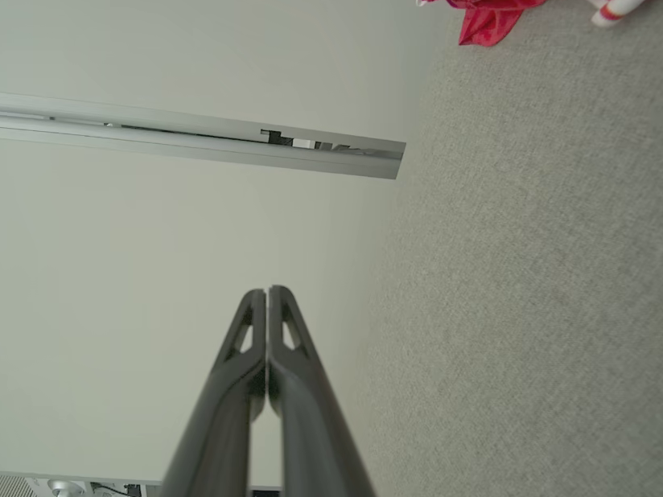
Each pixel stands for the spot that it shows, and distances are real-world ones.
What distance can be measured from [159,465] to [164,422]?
0.548ft

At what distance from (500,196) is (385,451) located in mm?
235

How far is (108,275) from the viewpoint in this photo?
29.11 inches

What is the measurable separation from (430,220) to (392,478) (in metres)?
0.211

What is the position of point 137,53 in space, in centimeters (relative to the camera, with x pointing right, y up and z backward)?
(-30.3, 30.8, -59.0)

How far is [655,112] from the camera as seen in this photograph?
162 mm

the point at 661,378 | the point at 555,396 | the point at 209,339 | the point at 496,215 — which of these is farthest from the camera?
the point at 209,339

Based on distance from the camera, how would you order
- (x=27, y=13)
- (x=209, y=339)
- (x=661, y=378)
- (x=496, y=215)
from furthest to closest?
(x=209, y=339), (x=27, y=13), (x=496, y=215), (x=661, y=378)

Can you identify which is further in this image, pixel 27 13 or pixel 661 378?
pixel 27 13

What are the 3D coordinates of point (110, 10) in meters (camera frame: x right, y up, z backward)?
(-0.330, 0.359, -0.557)

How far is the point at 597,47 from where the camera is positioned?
19.1 cm

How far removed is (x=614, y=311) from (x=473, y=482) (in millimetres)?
127

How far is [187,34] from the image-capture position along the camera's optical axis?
1.939 feet

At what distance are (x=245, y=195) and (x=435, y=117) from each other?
437mm

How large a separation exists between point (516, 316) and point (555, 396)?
1.66 inches

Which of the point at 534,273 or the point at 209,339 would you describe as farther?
the point at 209,339

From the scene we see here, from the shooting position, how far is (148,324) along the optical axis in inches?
31.53

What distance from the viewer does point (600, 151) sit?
18.3 cm

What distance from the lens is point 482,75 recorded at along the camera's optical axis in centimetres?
27.9

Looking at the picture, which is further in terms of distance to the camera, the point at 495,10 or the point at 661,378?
the point at 495,10

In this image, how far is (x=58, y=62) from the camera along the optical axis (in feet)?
1.880

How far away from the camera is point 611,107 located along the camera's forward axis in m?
0.181

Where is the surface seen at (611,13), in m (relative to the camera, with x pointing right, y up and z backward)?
(0.108, 0.092, -0.173)
